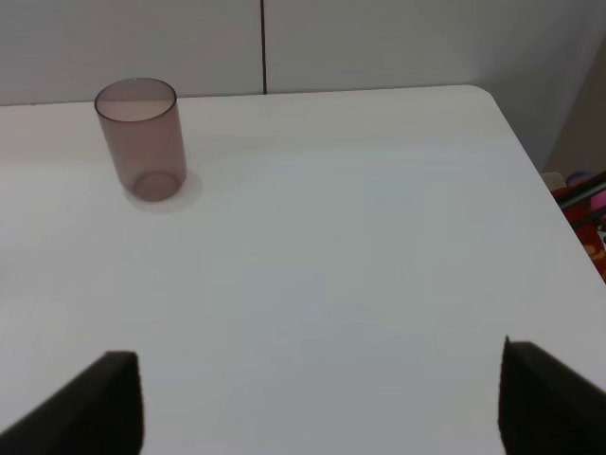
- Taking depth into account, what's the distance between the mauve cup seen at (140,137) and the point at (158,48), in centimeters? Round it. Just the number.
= 20
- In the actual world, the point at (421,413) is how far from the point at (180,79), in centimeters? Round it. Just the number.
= 48
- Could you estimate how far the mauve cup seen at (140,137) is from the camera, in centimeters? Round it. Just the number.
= 51
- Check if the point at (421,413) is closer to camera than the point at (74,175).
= Yes.
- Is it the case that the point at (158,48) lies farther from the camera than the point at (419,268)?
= Yes.
